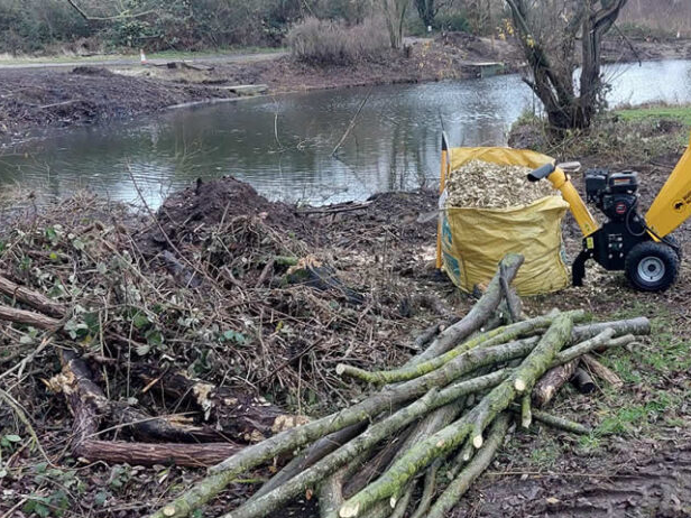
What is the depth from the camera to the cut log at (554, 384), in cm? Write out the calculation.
Opposite edges: (575, 359), (533, 405)
True span across the line of sight ≈ 36.2 cm
Span in pixels = √((575 - 533)² + (405 - 359)²) = 62 px
Focal length ≈ 680 px
Distance from the camera = focal length · true span / span in pixels = 680 · 36.2 / 62 = 397.0 cm
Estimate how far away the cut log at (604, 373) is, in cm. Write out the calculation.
Opposite edges: (582, 356), (622, 386)
True span across the line of sight ≈ 30.8 cm
Span in pixels = √((622 - 582)² + (386 - 356)²) = 50 px
Distance from the camera = focal length · true span / span in pixels = 680 · 30.8 / 50 = 418.9 cm
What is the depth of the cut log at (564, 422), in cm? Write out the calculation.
Opposite edges: (532, 414), (591, 433)
True span across the line of sight ≈ 33.7 cm
Span in pixels = √((591 - 532)² + (433 - 414)²) = 62 px
Distance from the camera = focal length · true span / span in pixels = 680 · 33.7 / 62 = 369.6 cm
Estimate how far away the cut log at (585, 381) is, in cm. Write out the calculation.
Opposite edges: (576, 367), (595, 391)
True span across the line of sight ≈ 18.3 cm
Span in pixels = √((595 - 576)² + (391 - 367)²) = 31 px
Distance from the camera = focal length · true span / span in pixels = 680 · 18.3 / 31 = 401.4 cm
